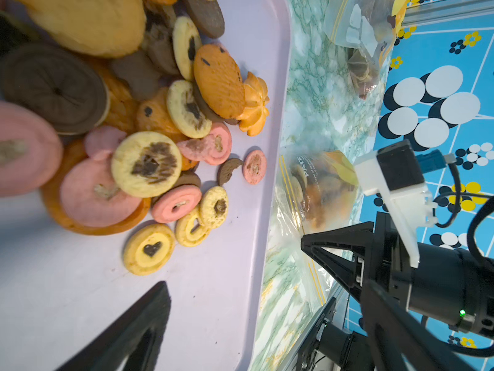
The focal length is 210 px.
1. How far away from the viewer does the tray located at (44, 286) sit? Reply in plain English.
The tray sits about 10 centimeters away.
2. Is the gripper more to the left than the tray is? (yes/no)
No.
